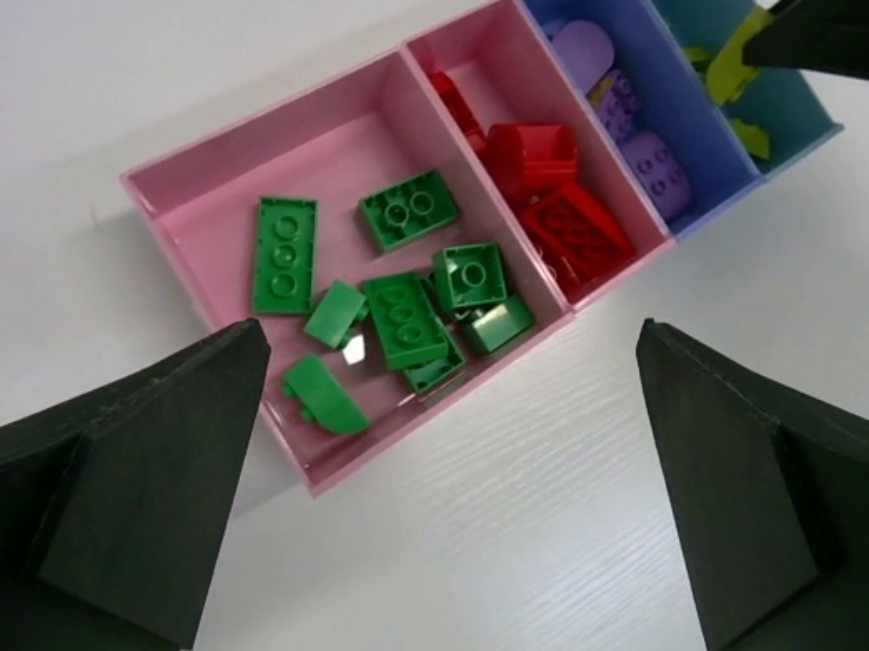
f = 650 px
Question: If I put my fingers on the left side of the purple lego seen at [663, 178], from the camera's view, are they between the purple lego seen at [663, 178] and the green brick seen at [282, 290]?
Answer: yes

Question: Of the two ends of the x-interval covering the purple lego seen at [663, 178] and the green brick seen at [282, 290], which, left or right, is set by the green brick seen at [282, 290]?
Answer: left

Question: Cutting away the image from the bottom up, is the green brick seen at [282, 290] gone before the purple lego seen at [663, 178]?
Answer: yes

